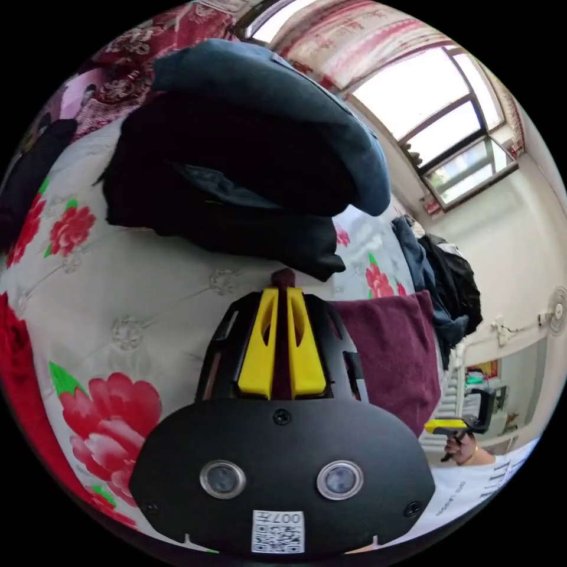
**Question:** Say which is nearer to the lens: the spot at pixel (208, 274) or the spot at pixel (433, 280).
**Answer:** Between the spot at pixel (208, 274) and the spot at pixel (433, 280), the one closer to the camera is the spot at pixel (208, 274).

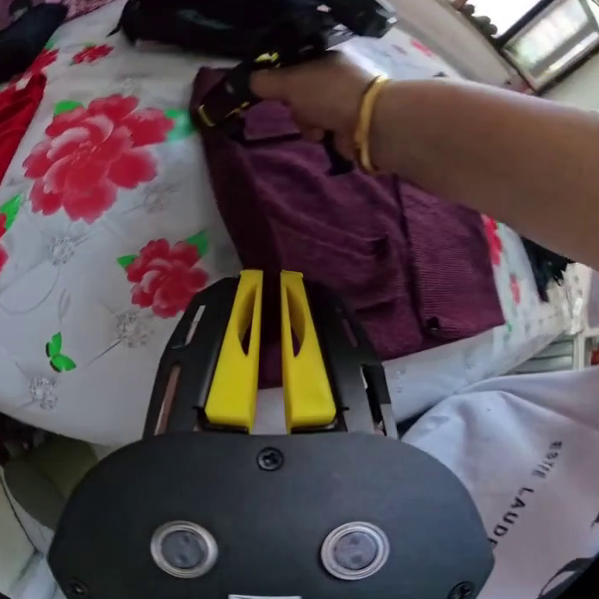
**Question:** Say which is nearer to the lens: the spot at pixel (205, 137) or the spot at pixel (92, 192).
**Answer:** Between the spot at pixel (205, 137) and the spot at pixel (92, 192), the one closer to the camera is the spot at pixel (92, 192).

